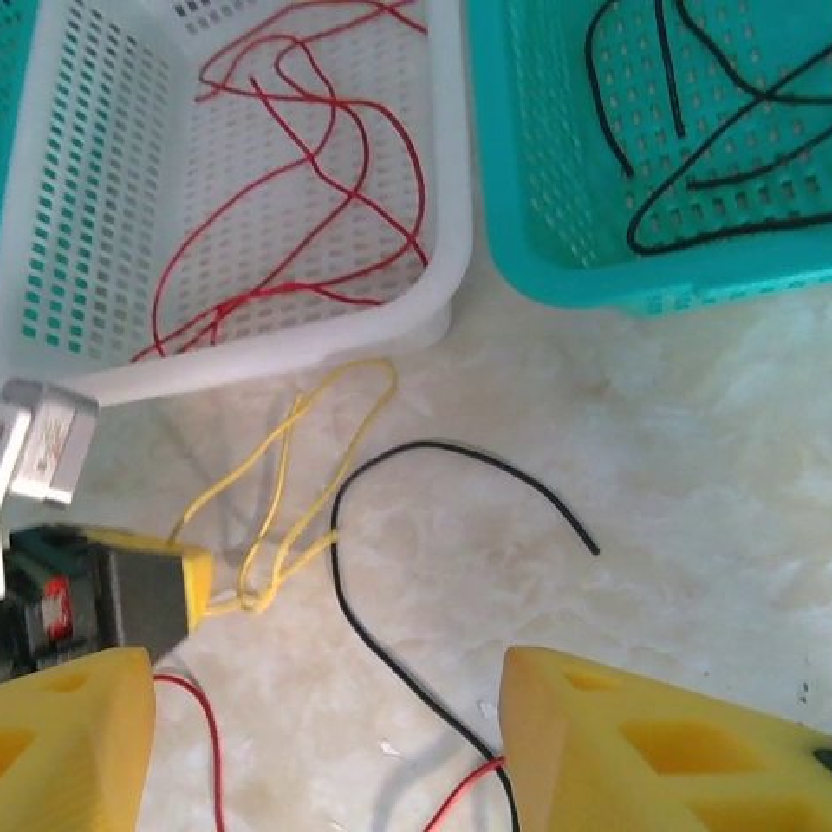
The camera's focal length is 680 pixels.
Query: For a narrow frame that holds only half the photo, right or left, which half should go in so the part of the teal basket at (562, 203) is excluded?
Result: left
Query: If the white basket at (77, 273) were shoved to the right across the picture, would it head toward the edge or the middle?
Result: the middle
